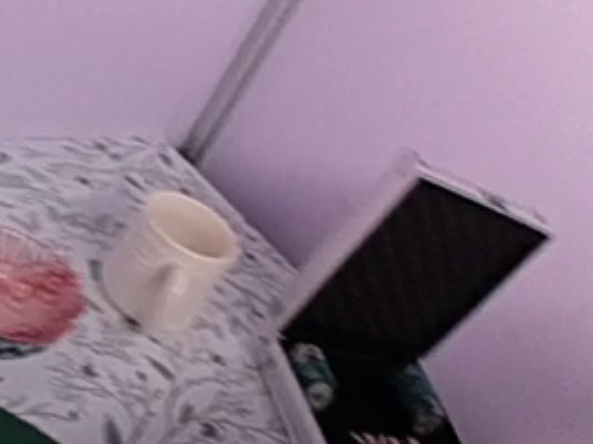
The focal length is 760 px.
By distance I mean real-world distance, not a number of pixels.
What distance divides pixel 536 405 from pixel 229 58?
0.55 m

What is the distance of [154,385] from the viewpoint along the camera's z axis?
0.58 m

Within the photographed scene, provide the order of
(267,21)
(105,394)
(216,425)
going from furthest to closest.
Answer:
(267,21) → (216,425) → (105,394)

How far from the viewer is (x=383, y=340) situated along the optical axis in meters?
0.77

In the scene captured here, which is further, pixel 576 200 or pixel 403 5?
pixel 403 5

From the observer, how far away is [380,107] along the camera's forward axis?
880 millimetres

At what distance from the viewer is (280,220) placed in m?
0.96

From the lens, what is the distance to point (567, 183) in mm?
774

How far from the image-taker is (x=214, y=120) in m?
0.98

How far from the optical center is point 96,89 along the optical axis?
80.3 centimetres

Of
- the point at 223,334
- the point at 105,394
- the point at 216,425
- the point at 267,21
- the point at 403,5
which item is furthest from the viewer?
the point at 267,21

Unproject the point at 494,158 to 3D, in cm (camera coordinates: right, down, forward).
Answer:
(21.7, -7.2, 81.6)

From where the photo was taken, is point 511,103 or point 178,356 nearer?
point 178,356

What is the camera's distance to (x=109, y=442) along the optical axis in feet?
1.65

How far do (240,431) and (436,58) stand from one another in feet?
1.56

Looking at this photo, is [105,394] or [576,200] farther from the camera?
[576,200]

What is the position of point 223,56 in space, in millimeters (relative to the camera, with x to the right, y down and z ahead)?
(-87, -207, 931)

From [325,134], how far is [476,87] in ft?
0.65

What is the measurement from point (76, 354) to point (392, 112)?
0.48 metres

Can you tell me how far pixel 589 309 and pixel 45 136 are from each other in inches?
24.14

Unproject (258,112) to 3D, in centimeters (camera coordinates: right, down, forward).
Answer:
(-4.6, -14.1, 96.8)

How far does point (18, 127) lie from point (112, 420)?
369 mm

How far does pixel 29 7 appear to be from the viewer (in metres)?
0.66
